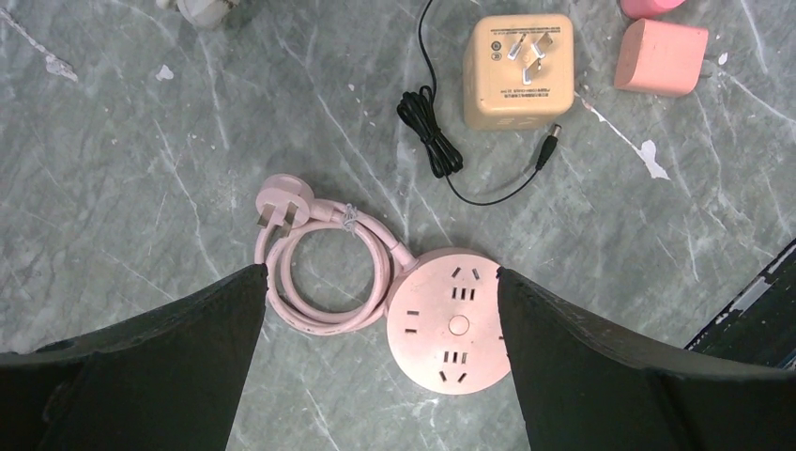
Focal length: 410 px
Which of right or left would make the claim 'the tan power strip isn't on the gripper's ___' a lie, judging by the camera view?
right

Looking at this photo's reflection in a mirror, which side of the picture is the black plug on, right or left?
left

If you stood beside the camera facing the same way as the lens, which side is the tan power strip on, right or left?
right

Using top-left origin pixel coordinates, which of the black plug or the tan power strip has the maximum vertical coordinate?
the black plug

Would you be wrong to say the black plug is in neither the centre nor the right of the picture?
yes

